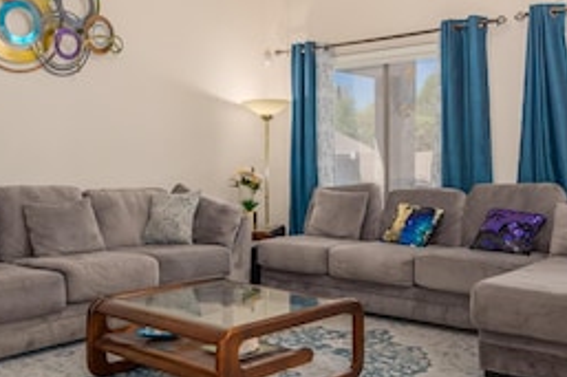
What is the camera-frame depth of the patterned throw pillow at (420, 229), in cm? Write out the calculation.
Edges: (428, 207), (412, 246)
True size across the line of sight ≈ 29.5 cm
Apparent size = √((428 − 412)² + (246 − 207)²) = 42 px
Focal length ≈ 670 px
Depth = focal length × true size ÷ apparent size = 670 × 29.5 ÷ 42 = 470.6 cm
